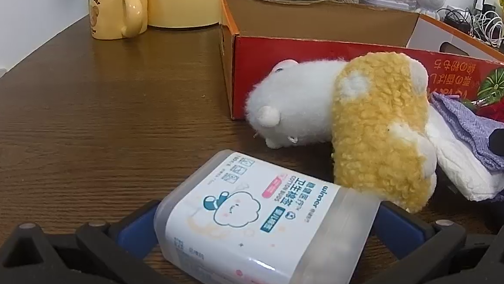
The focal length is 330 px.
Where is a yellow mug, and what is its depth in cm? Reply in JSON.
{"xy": [116, 7], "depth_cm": 41.3}
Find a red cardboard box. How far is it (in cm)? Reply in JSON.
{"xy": [485, 69], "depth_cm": 28.7}
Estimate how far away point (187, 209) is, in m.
0.120
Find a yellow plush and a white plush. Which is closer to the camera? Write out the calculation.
Yellow plush: pixel (382, 150), depth ≈ 14.6 cm
White plush: pixel (290, 105), depth ≈ 19.9 cm
Comparison: 14.6 < 19.9
Answer: yellow plush
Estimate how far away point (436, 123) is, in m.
0.203
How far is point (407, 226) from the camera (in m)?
0.106
